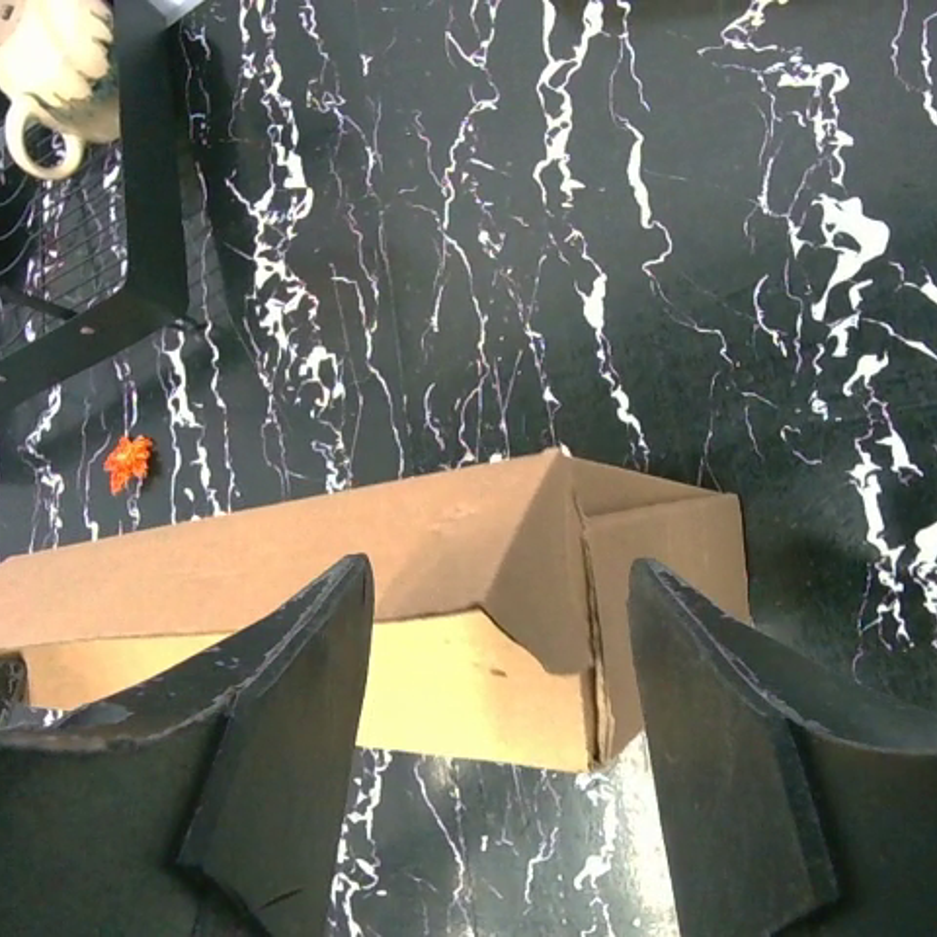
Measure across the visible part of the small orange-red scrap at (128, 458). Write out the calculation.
Physical size ≈ 3.8 cm
Opposite edges: (122, 490), (132, 440)
Size in pixels = √((132 - 122)² + (490 - 440)²) = 51 px
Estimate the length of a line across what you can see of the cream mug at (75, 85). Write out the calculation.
Physical size ≈ 7.6 cm
Opposite edges: (3, 91), (116, 83)
Size in pixels = √((116 - 3)² + (91 - 83)²) = 113 px
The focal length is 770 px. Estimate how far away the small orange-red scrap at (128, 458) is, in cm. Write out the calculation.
Depth = focal length × physical size / size in pixels = 770 × 3.8 / 51 = 57.4 cm
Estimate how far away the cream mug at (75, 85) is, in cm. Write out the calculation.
Depth = focal length × physical size / size in pixels = 770 × 7.6 / 113 = 51.8 cm
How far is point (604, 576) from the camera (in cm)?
20.3
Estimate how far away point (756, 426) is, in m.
0.355
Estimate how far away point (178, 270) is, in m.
0.524
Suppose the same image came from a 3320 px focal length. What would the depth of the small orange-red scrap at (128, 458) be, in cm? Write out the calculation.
Depth = focal length × physical size / size in pixels = 3320 × 3.8 / 51 = 247.4 cm
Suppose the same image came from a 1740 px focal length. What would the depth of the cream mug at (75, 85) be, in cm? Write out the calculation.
Depth = focal length × physical size / size in pixels = 1740 × 7.6 / 113 = 117.0 cm
